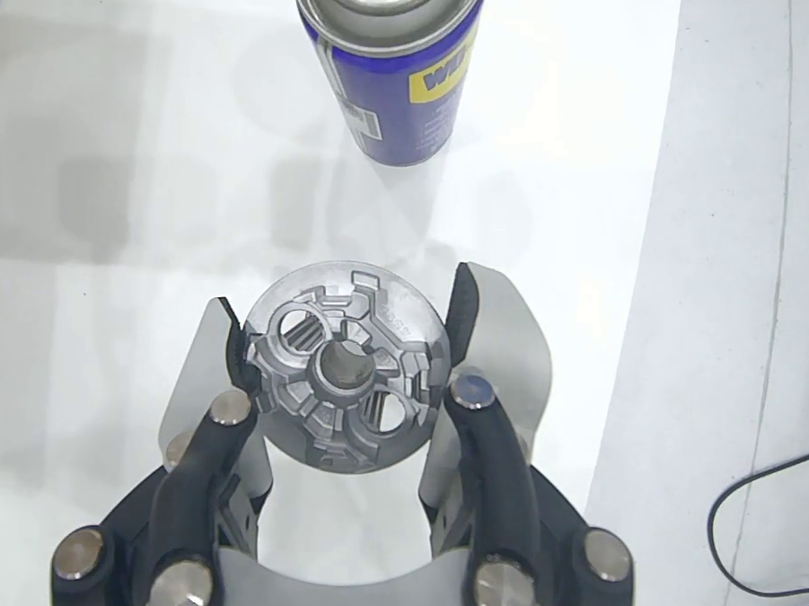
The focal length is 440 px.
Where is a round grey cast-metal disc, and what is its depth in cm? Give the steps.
Position in the image: (365, 323)
Edge pixels: (262, 386), (448, 342)
Size in the image = √((448 - 262)² + (386 - 342)²) = 191 px
Real size ≈ 4.6 cm
Distance from the camera = focal length × real size / size in the image = 440 × 4.6 / 191 = 10.6 cm
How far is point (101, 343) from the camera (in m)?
0.213
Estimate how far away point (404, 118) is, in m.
0.130
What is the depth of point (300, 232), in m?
0.198
